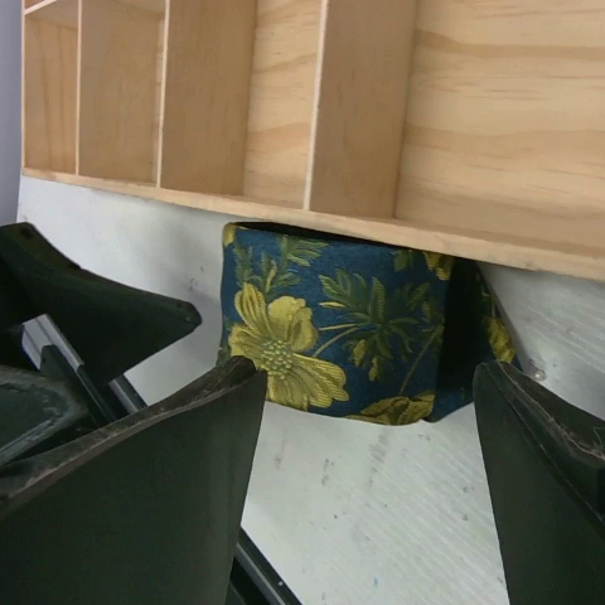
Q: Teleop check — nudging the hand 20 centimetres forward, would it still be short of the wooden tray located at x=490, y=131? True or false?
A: False.
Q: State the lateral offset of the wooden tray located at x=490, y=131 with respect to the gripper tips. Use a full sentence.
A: The lateral move that lines the hand up with the wooden tray located at x=490, y=131 is 4.3 centimetres right.
